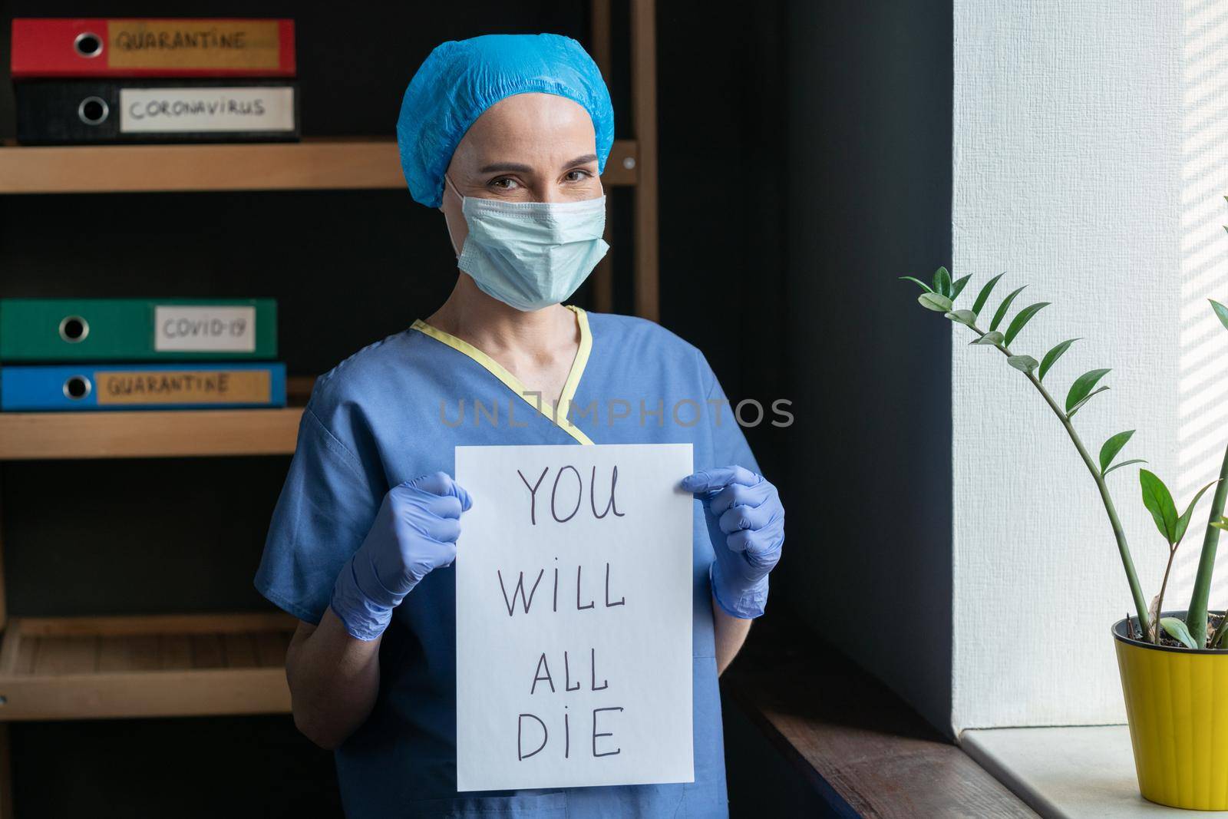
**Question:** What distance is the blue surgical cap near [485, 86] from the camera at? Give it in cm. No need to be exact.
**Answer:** 168 centimeters.

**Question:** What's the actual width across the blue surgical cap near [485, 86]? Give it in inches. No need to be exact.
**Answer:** 8 inches.

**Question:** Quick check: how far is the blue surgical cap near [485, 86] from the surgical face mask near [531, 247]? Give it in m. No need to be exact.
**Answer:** 0.15 meters.

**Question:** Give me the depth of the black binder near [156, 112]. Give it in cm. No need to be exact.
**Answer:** 215 centimeters.

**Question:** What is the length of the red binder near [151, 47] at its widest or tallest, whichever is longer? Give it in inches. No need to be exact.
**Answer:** 13 inches.

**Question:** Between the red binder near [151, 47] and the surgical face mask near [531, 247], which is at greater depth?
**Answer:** The red binder.

